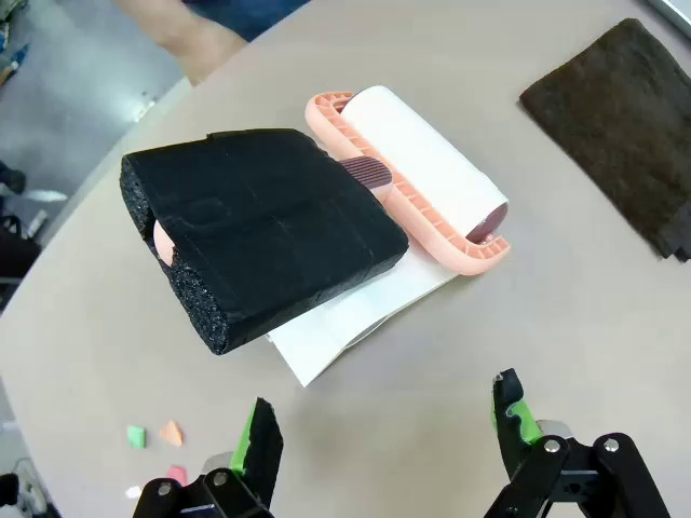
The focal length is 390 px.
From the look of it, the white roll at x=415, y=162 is 195 mm from the camera.
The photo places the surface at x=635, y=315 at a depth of 210 mm.
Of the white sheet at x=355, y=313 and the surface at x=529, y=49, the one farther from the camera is the surface at x=529, y=49.
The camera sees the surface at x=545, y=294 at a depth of 225 mm.
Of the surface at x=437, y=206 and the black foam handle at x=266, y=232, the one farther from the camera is the surface at x=437, y=206.
